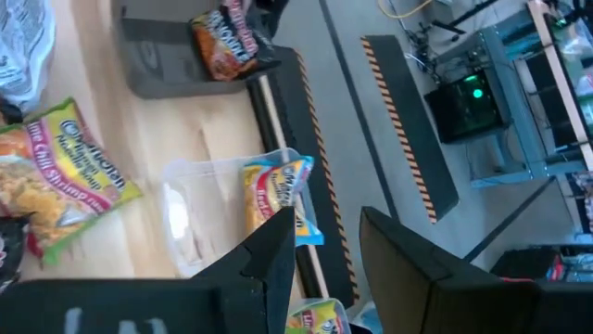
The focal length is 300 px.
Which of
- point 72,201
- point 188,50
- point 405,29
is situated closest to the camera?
point 72,201

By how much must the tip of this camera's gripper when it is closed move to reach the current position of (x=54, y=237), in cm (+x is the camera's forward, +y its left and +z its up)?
(19.0, 25.9, -5.1)

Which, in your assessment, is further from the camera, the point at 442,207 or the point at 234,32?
the point at 442,207

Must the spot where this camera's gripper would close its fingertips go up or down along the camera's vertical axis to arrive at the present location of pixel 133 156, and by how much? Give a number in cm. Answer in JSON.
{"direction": "up", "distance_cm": 3.4}

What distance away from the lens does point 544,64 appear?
2100 mm

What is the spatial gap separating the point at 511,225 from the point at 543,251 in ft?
1.131

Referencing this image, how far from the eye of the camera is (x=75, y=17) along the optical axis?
0.385m

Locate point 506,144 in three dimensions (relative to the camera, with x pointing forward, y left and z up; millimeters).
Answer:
(2431, -1679, 194)

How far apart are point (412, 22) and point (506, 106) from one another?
3.510 feet

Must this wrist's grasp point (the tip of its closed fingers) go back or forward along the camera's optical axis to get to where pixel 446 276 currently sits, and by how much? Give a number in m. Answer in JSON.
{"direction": "back", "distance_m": 0.050}

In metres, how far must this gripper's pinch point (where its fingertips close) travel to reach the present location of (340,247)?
1.515

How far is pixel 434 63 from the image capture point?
2577 millimetres

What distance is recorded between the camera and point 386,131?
2.041m

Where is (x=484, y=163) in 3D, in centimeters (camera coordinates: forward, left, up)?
(263.7, -162.2, 3.8)

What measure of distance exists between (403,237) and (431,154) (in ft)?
7.902

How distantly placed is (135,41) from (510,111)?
8.287ft

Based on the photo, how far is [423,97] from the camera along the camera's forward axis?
242.5 cm

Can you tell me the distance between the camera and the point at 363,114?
1.935 metres

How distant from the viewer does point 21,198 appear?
285 millimetres

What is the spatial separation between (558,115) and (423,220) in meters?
1.219

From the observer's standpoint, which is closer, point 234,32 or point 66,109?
point 66,109

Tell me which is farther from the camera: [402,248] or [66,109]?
[66,109]

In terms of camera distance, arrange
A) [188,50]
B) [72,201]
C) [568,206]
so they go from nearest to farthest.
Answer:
[72,201] < [188,50] < [568,206]

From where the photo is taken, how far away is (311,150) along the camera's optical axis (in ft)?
5.270

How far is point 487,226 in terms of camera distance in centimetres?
254.9

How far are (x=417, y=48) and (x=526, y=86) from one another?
875 millimetres

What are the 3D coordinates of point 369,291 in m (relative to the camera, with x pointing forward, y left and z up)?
(1.602, -0.367, -0.662)
